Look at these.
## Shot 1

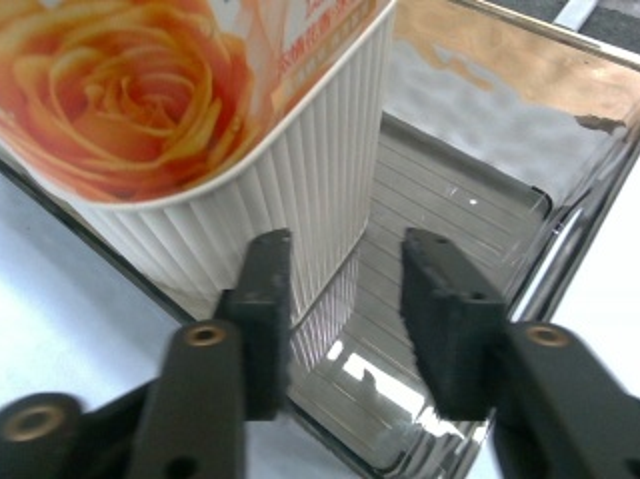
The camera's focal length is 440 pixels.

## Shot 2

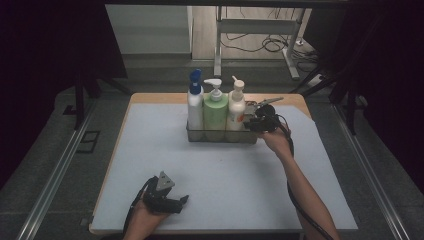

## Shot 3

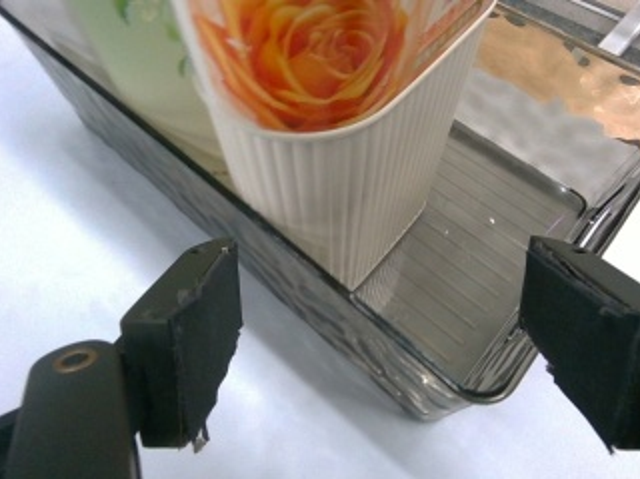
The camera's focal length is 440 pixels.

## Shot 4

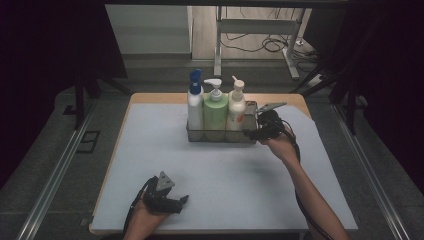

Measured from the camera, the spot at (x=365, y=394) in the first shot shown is 17 centimetres away.
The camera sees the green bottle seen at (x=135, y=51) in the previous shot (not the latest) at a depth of 13 centimetres.
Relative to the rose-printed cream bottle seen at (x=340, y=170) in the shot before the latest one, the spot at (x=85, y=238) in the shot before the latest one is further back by 11 centimetres.
